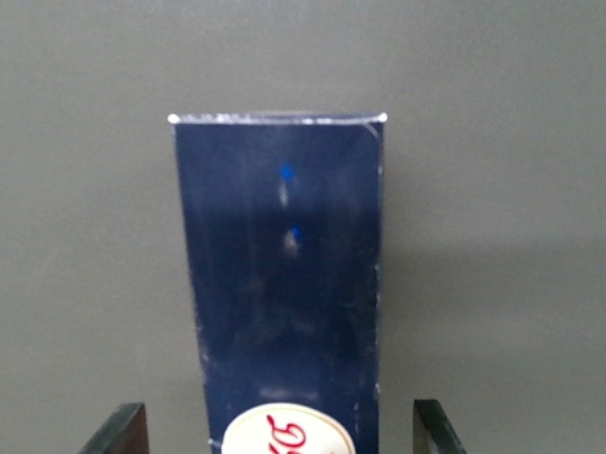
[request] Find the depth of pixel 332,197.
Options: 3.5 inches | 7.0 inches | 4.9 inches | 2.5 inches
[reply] 3.5 inches
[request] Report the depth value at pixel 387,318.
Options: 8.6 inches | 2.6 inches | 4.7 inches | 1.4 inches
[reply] 8.6 inches
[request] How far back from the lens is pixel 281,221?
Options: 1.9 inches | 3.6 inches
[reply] 3.6 inches
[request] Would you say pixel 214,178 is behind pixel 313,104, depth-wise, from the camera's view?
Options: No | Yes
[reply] No
